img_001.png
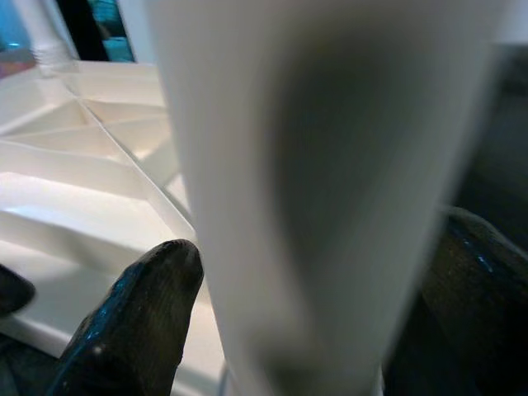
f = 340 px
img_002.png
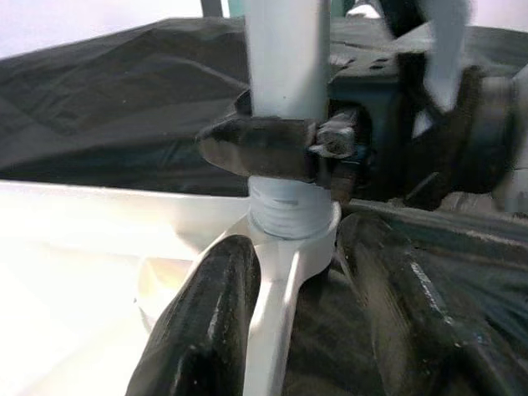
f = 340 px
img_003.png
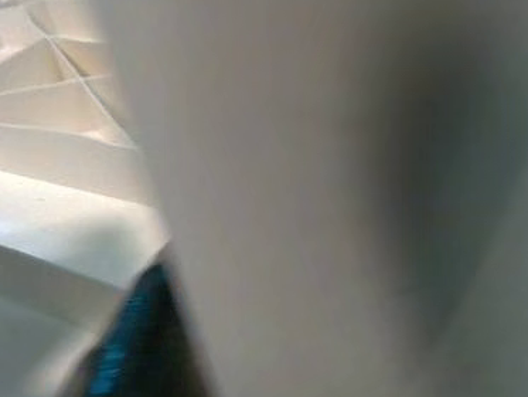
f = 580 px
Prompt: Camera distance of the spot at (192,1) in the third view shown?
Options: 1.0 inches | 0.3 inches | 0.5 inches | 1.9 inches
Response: 1.9 inches

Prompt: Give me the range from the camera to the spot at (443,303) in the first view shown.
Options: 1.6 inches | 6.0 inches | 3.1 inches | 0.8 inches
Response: 3.1 inches

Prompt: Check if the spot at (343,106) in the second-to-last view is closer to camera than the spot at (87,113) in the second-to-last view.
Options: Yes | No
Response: Yes

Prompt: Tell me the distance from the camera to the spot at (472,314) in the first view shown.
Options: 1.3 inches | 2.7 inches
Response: 2.7 inches

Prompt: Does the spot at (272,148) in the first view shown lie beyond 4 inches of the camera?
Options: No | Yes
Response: No

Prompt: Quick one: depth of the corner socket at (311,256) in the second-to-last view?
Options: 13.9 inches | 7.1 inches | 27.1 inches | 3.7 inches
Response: 7.1 inches

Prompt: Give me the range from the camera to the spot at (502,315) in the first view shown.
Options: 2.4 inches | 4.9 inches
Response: 2.4 inches

